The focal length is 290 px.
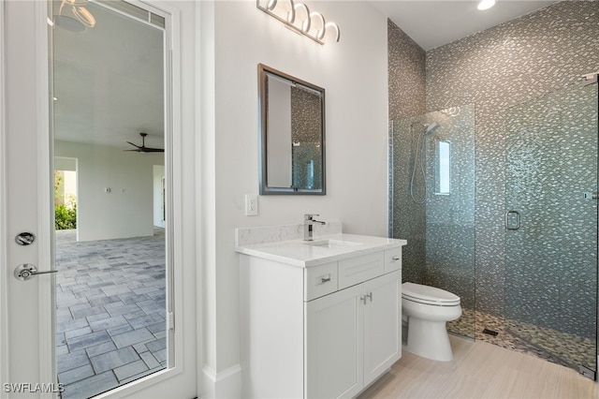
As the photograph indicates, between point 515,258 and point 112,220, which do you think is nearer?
point 112,220

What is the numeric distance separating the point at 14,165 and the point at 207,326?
1.14 metres

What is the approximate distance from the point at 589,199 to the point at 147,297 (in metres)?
2.78

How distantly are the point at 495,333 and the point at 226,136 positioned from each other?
8.66ft

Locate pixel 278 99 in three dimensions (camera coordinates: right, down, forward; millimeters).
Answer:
(-133, -628, 1854)

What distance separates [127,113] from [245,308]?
1.19 m

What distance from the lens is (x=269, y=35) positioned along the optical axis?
71.3 inches

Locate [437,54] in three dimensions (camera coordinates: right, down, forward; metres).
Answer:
(1.49, -1.56, 3.18)

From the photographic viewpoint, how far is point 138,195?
5.19ft

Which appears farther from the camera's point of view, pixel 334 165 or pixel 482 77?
pixel 482 77

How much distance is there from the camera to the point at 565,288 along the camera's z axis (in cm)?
220

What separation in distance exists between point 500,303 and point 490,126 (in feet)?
5.43

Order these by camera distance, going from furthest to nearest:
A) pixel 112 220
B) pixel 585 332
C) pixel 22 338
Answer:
pixel 585 332, pixel 112 220, pixel 22 338

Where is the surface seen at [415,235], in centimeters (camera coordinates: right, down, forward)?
(107, 33, 273)

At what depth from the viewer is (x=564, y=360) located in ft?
6.53

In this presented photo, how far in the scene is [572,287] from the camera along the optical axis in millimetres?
2158

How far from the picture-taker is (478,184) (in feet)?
9.45

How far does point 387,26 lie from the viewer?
2.73 m

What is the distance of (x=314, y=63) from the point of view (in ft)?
6.80

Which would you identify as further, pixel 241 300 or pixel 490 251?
pixel 490 251

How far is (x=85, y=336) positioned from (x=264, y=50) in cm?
177

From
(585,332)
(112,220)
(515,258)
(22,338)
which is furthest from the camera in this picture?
(515,258)

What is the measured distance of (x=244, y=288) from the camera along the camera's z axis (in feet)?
5.33
